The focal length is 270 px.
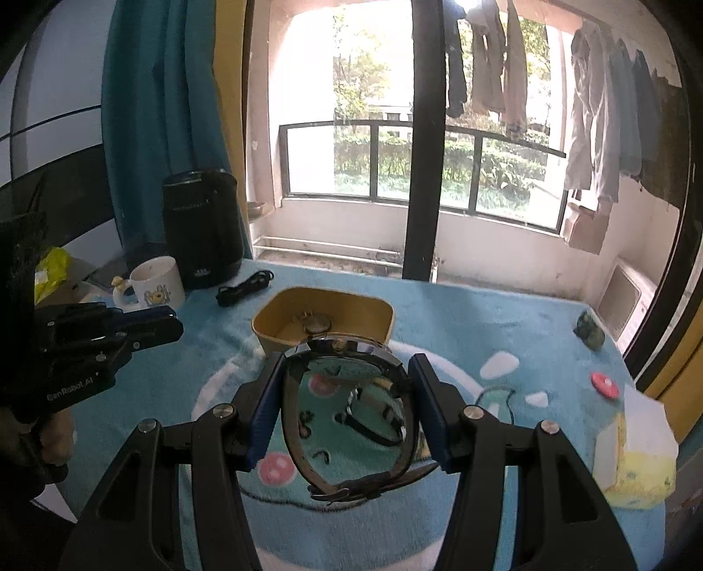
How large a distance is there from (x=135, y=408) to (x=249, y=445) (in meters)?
0.30

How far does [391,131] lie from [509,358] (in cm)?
175.7

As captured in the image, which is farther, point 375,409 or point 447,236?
point 447,236

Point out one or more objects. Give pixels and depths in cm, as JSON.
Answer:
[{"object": "wristwatch", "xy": [347, 395], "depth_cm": 27.7}]

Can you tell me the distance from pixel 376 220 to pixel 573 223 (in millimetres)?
1452

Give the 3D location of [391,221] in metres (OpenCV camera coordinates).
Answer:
(0.295, -0.496, 1.848)

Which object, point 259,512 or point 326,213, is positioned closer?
point 259,512

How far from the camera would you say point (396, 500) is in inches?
6.83

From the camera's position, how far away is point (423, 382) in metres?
0.09

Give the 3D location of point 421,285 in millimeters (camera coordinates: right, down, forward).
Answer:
(127, -11, 468)

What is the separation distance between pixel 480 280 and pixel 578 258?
0.84m

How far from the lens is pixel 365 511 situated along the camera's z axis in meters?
0.17

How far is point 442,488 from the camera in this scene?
177mm

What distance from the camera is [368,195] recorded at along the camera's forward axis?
1.90m

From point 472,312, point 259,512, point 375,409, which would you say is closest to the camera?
point 259,512

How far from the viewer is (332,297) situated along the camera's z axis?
1.184ft

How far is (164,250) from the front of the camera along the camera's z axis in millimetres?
598

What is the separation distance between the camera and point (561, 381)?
251 mm
